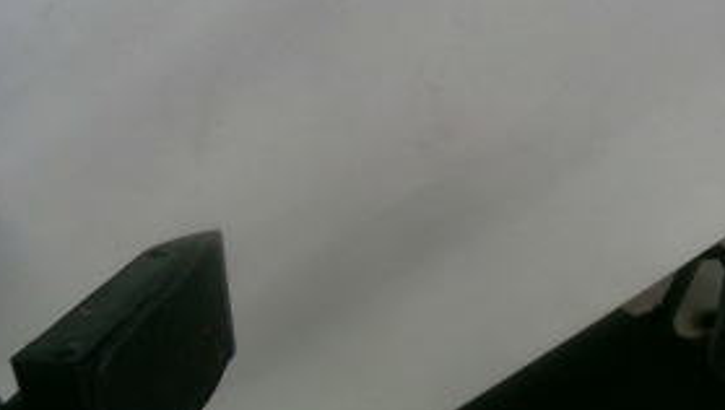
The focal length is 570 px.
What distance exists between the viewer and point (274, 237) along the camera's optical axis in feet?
0.585

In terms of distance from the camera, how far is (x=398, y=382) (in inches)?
7.50

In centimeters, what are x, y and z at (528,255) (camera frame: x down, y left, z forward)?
(1.7, -5.5, 18.2)

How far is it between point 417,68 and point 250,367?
0.359 ft

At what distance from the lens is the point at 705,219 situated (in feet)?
0.592

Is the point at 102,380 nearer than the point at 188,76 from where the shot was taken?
Yes

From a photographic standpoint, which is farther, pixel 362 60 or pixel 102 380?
pixel 362 60

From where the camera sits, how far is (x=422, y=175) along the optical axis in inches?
6.90

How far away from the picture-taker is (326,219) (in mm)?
177

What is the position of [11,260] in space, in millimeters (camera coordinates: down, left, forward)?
(17, 104, 177)

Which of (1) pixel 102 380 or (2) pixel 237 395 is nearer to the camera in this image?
(1) pixel 102 380

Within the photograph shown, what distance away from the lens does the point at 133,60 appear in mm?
166

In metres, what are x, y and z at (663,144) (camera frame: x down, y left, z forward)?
(-0.020, -0.098, 0.175)

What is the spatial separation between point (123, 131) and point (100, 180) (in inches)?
0.65

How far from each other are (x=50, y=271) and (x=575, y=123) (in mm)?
167

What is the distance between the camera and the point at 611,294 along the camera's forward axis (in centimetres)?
18.6

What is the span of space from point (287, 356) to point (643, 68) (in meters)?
0.146

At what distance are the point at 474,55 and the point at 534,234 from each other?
6.0 centimetres

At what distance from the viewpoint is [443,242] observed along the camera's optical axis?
7.09 inches

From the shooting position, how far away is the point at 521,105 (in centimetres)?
17.1

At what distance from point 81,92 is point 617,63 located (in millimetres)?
158
